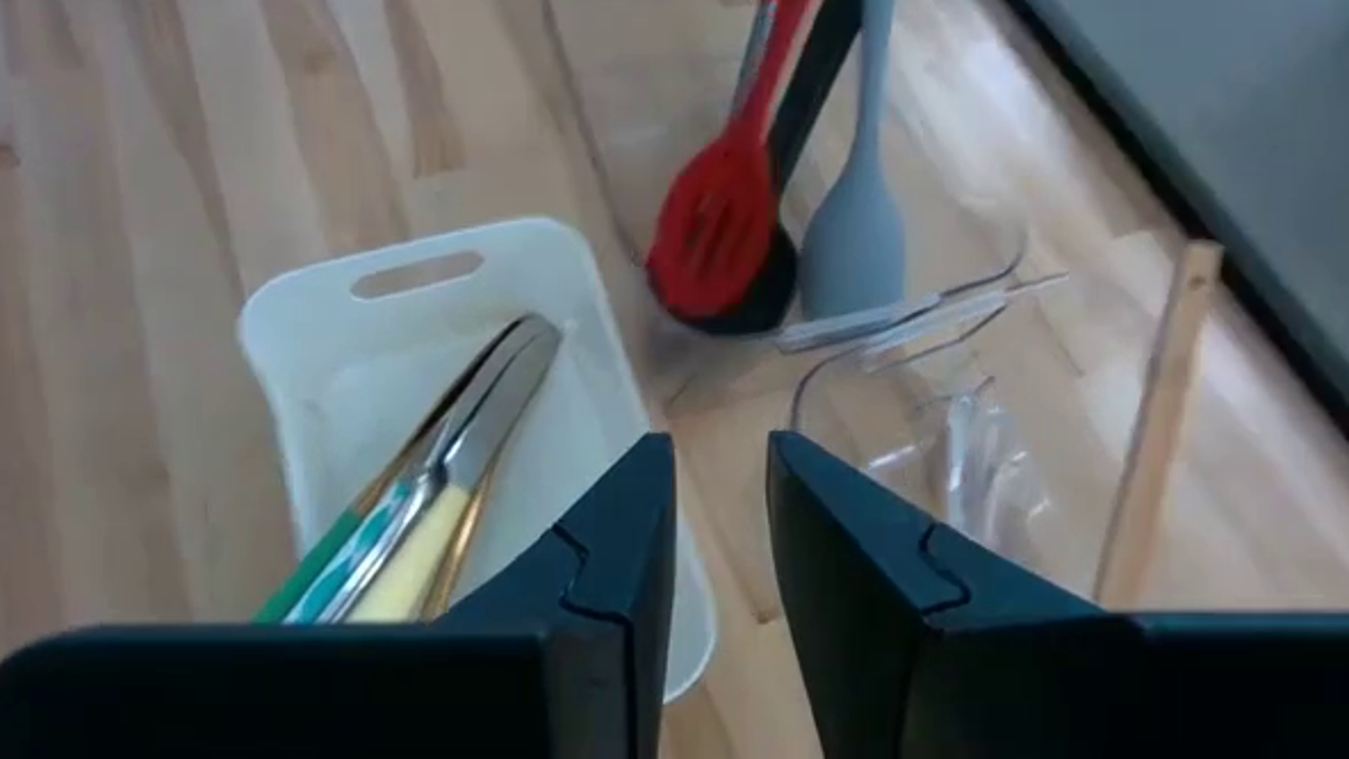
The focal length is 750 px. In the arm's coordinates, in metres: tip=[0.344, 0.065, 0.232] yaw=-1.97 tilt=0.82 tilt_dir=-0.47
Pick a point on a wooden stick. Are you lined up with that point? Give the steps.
Wooden stick: at (1126, 557)
Where the gripper would land, going straight down: (648, 629)
Error right in the picture ≈ 0.188 m
Error up in the picture ≈ 0.022 m
Picture right, in the arm's axes = (cos(yaw), sin(yaw)) = (cos(-1.97), sin(-1.97)) = (-0.389, -0.921)
Picture up, in the arm's axes = (-sin(yaw), cos(yaw)) = (0.921, -0.389)
Move = error right · picture right + error up · picture up = 0.188 · (-0.389, -0.921) + 0.022 · (0.921, -0.389) = (-0.053, -0.182) m
Goal = tip + move = (0.344, 0.065) + (-0.053, -0.182) = (0.291, -0.117) m
Distance to move = √((-0.053)² + (-0.182)²) = 0.190 m
Lined up (within 0.02 m)? 0.190 ≥ 0.02, so no
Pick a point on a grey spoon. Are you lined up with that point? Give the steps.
Grey spoon: at (853, 249)
Where the gripper would land, going straight down: (648, 629)
Error right in the picture ≈ 0.101 m
Error up in the picture ≈ 0.178 m
Picture right, in the arm's axes = (cos(yaw), sin(yaw)) = (cos(-1.97), sin(-1.97)) = (-0.389, -0.921)
Picture up, in the arm's axes = (-sin(yaw), cos(yaw)) = (0.921, -0.389)
Move = error right · picture right + error up · picture up = 0.101 · (-0.389, -0.921) + 0.178 · (0.921, -0.389) = (0.125, -0.162) m
Goal = tip + move = (0.344, 0.065) + (0.125, -0.162) = (0.469, -0.097) m
Distance to move = √(0.125² + (-0.162)²) = 0.205 m
Lined up (within 0.02 m)? 0.205 ≥ 0.02, so no
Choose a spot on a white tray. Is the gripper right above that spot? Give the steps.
White tray: at (356, 358)
Where the gripper would land, going straight down: (648, 629)
Error right in the picture ≈ -0.137 m
Error up in the picture ≈ 0.114 m
Picture right, in the arm's axes = (cos(yaw), sin(yaw)) = (cos(-1.97), sin(-1.97)) = (-0.389, -0.921)
Picture up, in the arm's axes = (-sin(yaw), cos(yaw)) = (0.921, -0.389)
Move = error right · picture right + error up · picture up = -0.137 · (-0.389, -0.921) + 0.114 · (0.921, -0.389) = (0.158, 0.082) m
Goal = tip + move = (0.344, 0.065) + (0.158, 0.082) = (0.502, 0.147) m
Distance to move = √(0.158² + 0.082²) = 0.178 m
Lined up (within 0.02 m)? 0.178 ≥ 0.02, so no
